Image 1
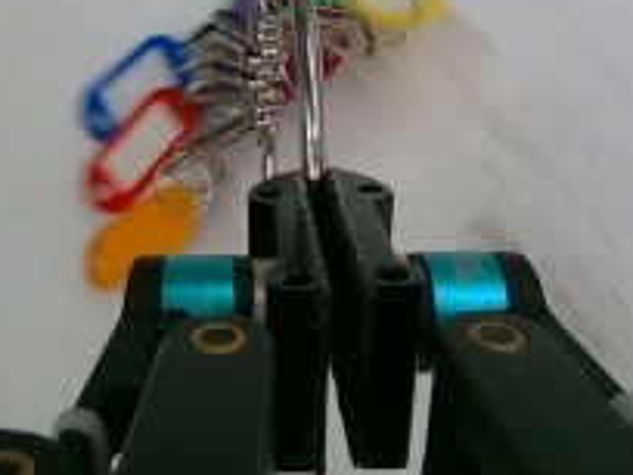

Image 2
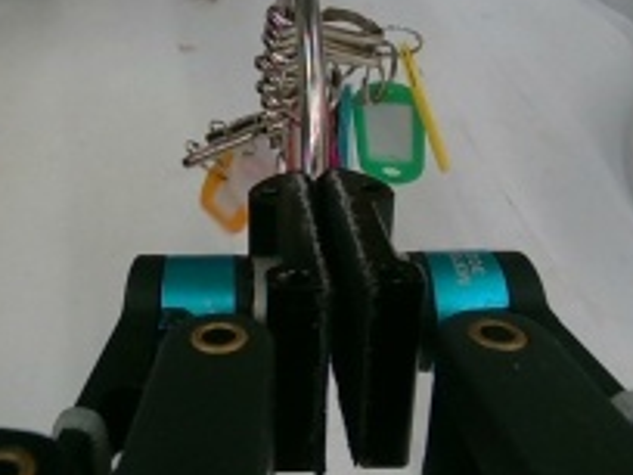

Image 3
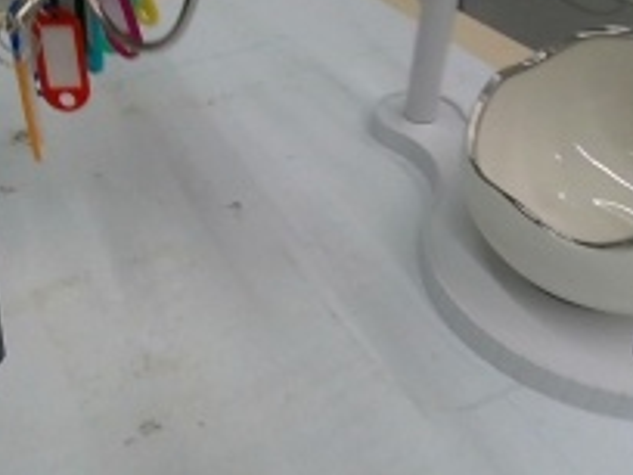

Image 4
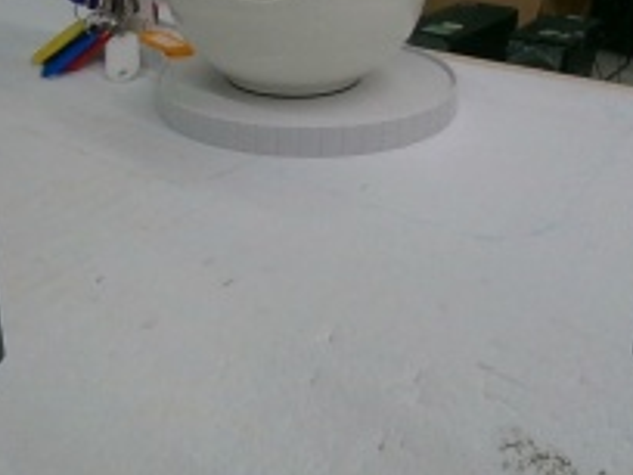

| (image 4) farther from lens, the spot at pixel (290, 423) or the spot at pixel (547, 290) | the spot at pixel (547, 290) |
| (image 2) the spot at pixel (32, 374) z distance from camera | 28 cm |
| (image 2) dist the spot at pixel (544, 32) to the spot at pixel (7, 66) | 32 cm |
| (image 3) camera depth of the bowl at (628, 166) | 34 cm |
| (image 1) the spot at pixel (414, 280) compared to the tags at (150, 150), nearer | the spot at pixel (414, 280) |
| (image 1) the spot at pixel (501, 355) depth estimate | 7 cm |
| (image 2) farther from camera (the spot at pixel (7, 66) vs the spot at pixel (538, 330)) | the spot at pixel (7, 66) |
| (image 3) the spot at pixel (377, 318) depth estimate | 32 cm |
